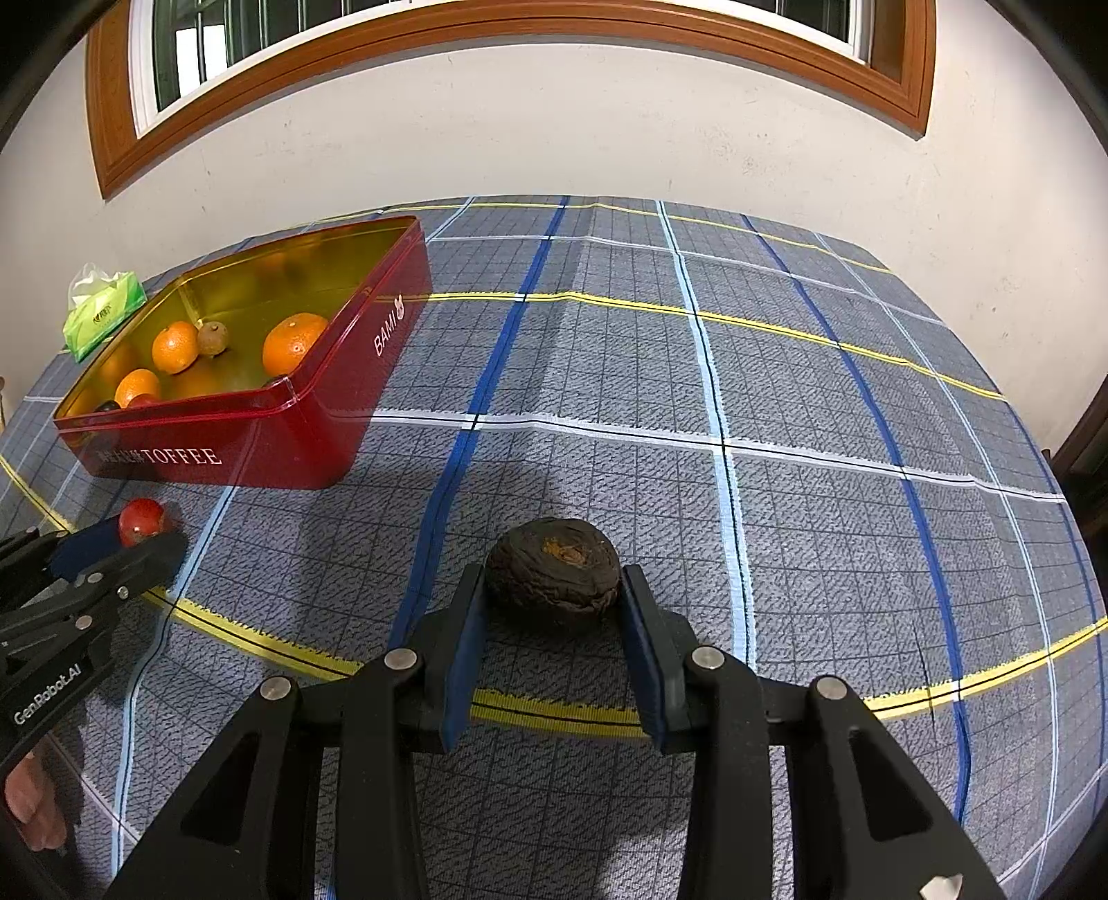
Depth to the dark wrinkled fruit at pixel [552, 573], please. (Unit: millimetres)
around 105 millimetres
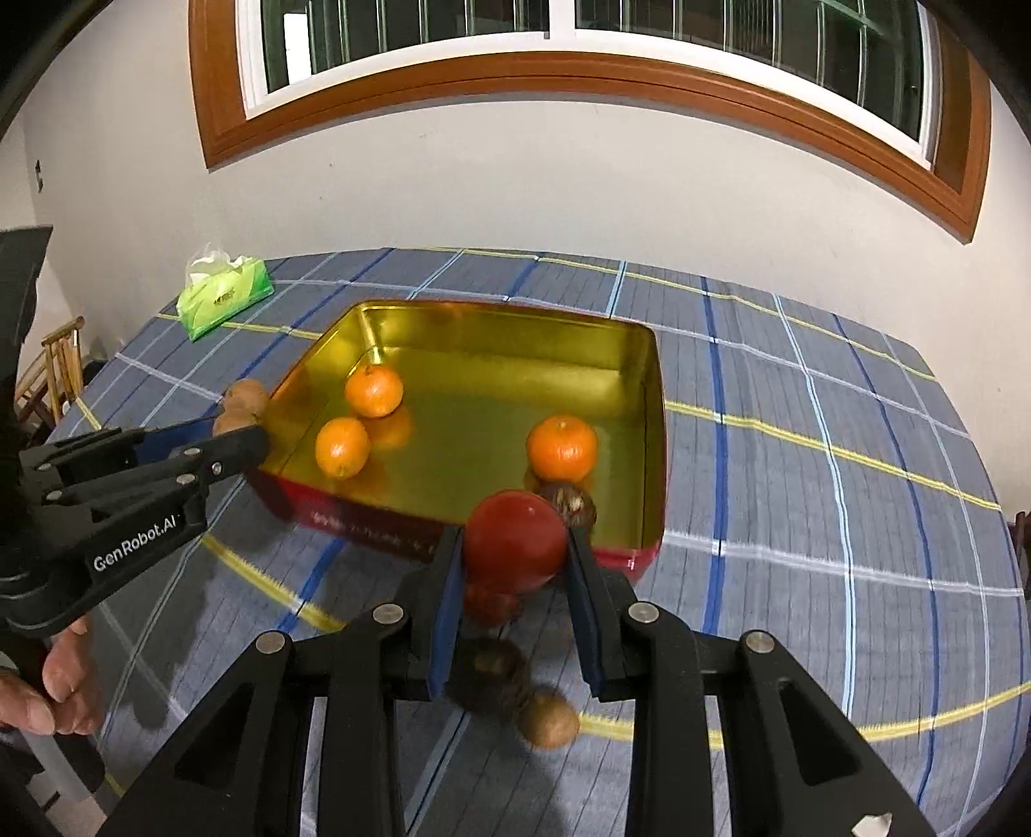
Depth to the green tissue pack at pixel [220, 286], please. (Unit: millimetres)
around 380 millimetres
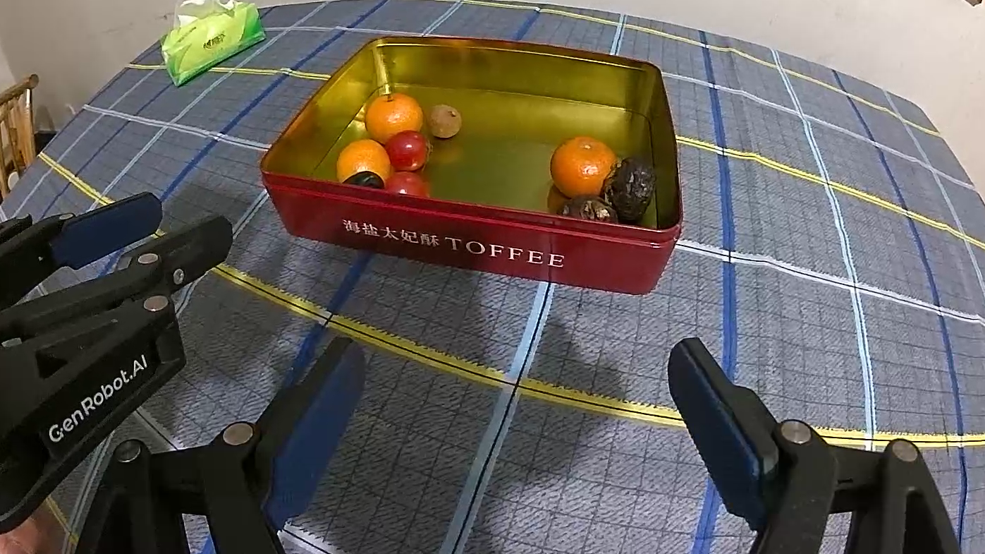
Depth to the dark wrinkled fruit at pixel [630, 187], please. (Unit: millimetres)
around 238 millimetres
